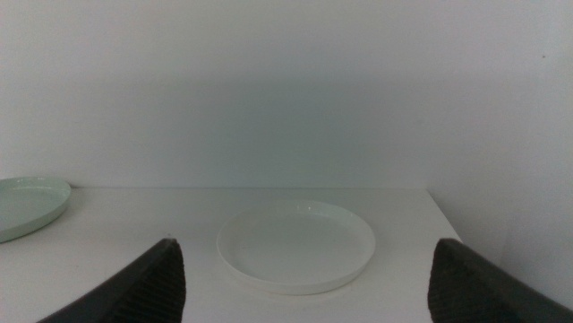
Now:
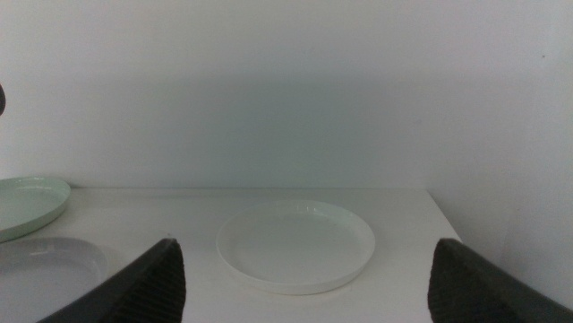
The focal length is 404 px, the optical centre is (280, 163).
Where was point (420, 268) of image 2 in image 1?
[420, 268]
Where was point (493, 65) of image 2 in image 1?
[493, 65]
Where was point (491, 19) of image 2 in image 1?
[492, 19]
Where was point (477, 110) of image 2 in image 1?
[477, 110]
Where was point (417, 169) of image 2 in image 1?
[417, 169]
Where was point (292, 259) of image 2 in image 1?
[292, 259]
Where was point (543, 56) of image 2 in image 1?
[544, 56]
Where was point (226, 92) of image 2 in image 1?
[226, 92]
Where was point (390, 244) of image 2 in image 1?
[391, 244]
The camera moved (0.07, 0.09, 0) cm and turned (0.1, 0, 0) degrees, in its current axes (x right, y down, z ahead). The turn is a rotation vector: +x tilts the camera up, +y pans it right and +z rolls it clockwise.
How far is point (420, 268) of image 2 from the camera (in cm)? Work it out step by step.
Same point in image 1: (420, 268)
Lens distortion: small
With the camera's turn undone = (420, 268) rotated by (-0.1, 0, 0) degrees = (420, 269)
Disparity in y = 269 - 268 = 1 px, too small to triangulate
Estimated depth ≈ 45.8 cm
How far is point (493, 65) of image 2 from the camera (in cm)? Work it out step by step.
Same point in image 1: (493, 65)
Lens distortion: small
With the camera's turn undone = (493, 65) rotated by (-0.1, 0, 0) degrees = (493, 66)
Disparity in y = 66 - 65 = 1 px, too small to triangulate
Estimated depth ≈ 58.3 cm
